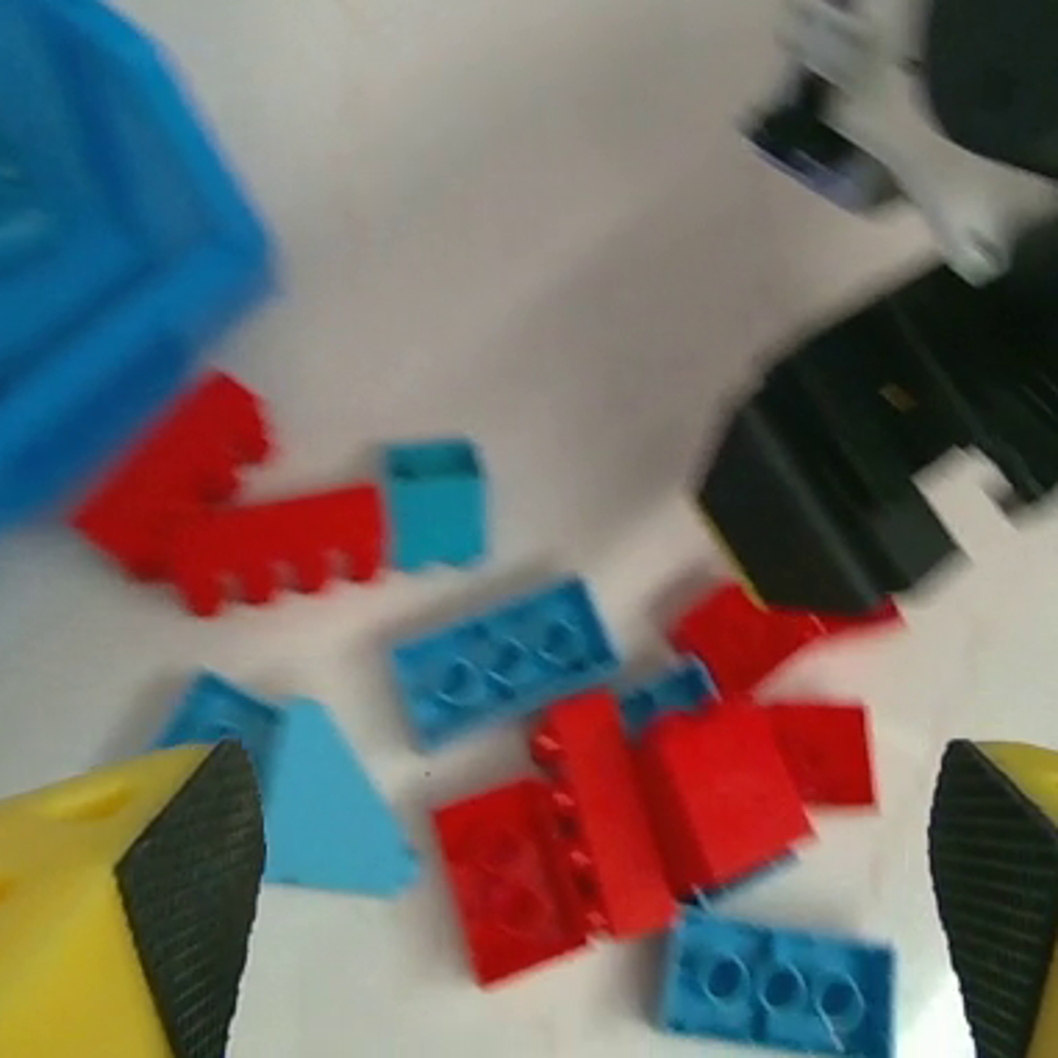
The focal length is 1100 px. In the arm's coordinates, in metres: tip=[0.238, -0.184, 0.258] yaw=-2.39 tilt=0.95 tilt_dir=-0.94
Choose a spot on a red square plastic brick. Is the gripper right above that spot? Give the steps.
Red square plastic brick: at (523, 920)
Going straight down, the gripper lands at: (465, 917)
Gap right in the picture ~ 0.016 m
Gap up in the picture ~ -0.001 m
Picture right, in the arm's axes = (cos(yaw), sin(yaw)) = (cos(-2.39), sin(-2.39)) = (-0.731, -0.683)
Picture up, in the arm's axes = (-sin(yaw), cos(yaw)) = (0.683, -0.731)
Move = gap right * picture right + gap up * picture up = 0.016 * (-0.731, -0.683) + (-0.001) * (0.683, -0.731) = (-0.012, -0.010) m
Goal = tip + move = (0.238, -0.184) + (-0.012, -0.010) = (0.226, -0.194) m
Length of the move = sqrt((-0.012)**2 + (-0.010)**2) = 0.016 m
Lined up (within 0.02 m)? 0.016 < 0.02, so yes
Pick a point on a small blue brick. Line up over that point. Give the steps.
Small blue brick: at (437, 484)
Going straight down, the gripper lands at: (465, 917)
Gap right in the picture ~ -0.013 m
Gap up in the picture ~ 0.121 m
Picture right, in the arm's axes = (cos(yaw), sin(yaw)) = (cos(-2.39), sin(-2.39)) = (-0.731, -0.683)
Picture up, in the arm's axes = (-sin(yaw), cos(yaw)) = (0.683, -0.731)
Move = gap right * picture right + gap up * picture up = -0.013 * (-0.731, -0.683) + 0.121 * (0.683, -0.731) = (0.092, -0.080) m
Goal = tip + move = (0.238, -0.184) + (0.092, -0.080) = (0.330, -0.264) m
Length of the move = sqrt(0.092**2 + (-0.080)**2) = 0.122 m
Already lined up (within 0.02 m)? 0.122 >= 0.02, so no
